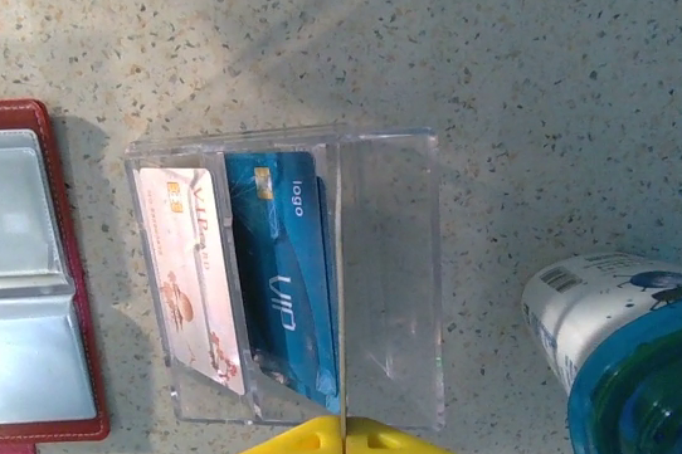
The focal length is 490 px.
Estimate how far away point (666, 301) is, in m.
0.148
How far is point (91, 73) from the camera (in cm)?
19.6
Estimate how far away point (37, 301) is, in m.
0.213
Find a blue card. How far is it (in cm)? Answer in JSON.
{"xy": [276, 188], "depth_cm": 16.3}
